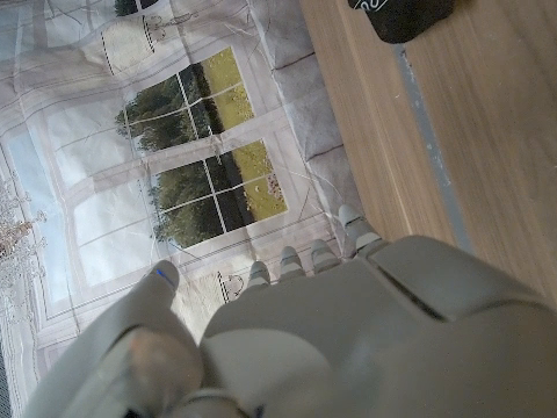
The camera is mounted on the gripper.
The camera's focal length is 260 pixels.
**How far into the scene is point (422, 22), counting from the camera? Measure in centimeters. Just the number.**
20.5

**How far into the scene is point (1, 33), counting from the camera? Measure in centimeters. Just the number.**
56.8

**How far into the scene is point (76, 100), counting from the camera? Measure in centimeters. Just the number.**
51.6

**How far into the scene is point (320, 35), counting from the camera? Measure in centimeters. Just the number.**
46.0

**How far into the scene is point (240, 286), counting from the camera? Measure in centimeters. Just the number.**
46.3

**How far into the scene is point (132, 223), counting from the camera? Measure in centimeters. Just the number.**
46.0

